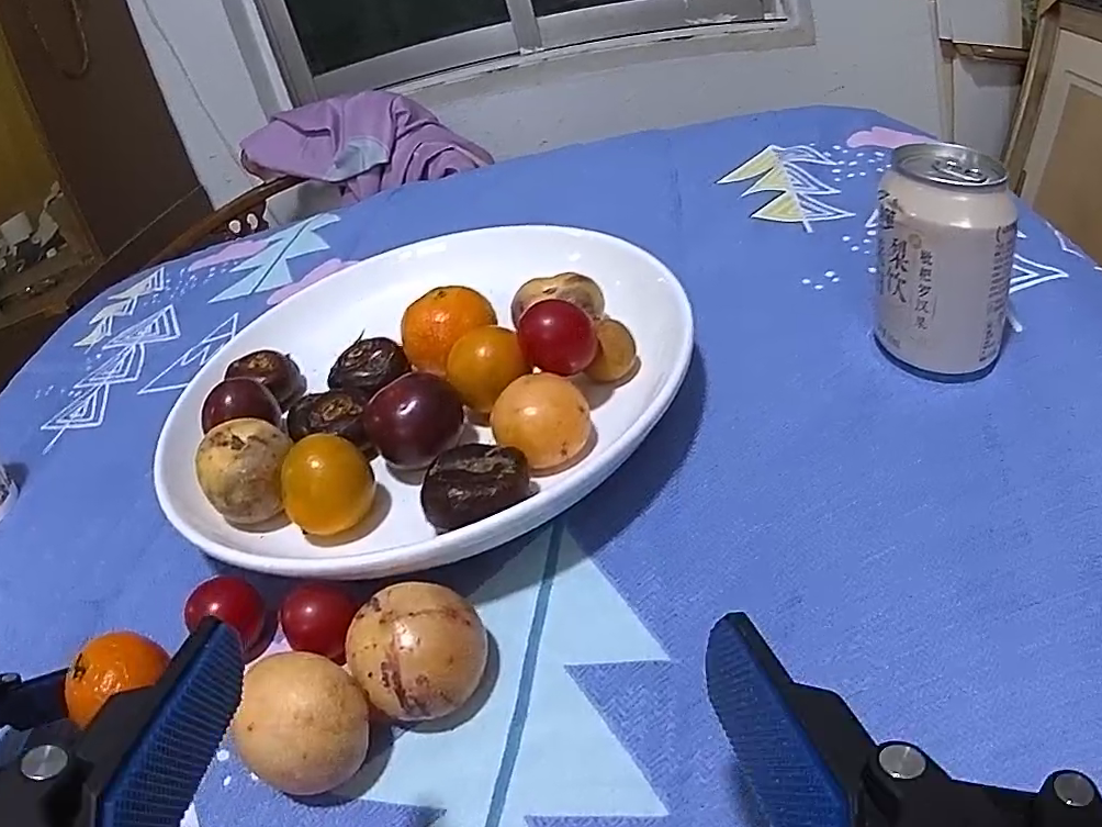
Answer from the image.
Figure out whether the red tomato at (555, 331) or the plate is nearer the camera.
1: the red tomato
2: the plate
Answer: 1
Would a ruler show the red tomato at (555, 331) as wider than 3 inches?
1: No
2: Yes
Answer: 1
